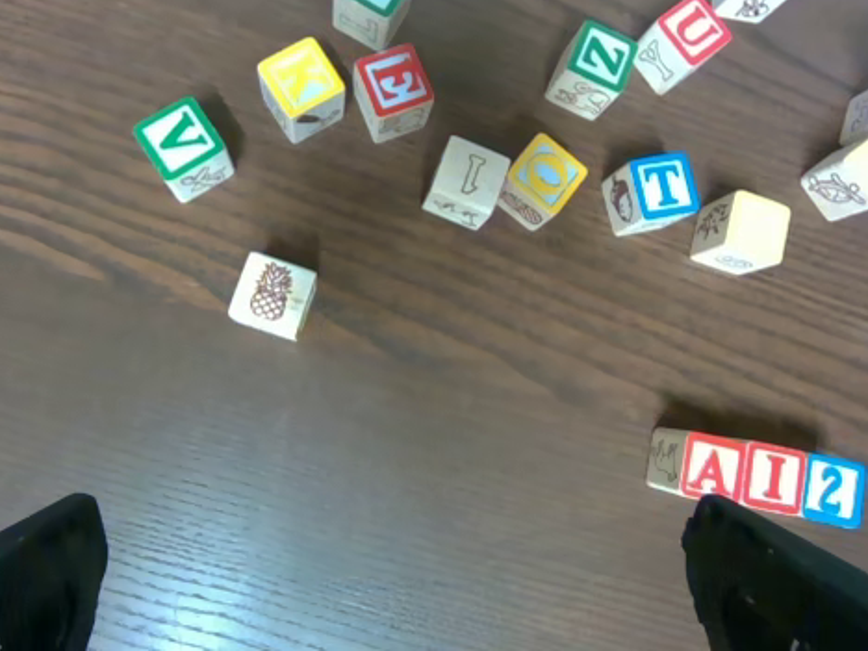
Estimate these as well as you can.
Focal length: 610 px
Query: If a scanner moves across this frame left to right, which of the yellow cube located at (544, 178) or the block located at (177, 134) gets scanned earlier?
Result: the block
Query: Which edge of the image, left or right, should be trimmed inward to remove the block located at (177, 134) while keeping the yellow cube located at (544, 178)?
Result: left
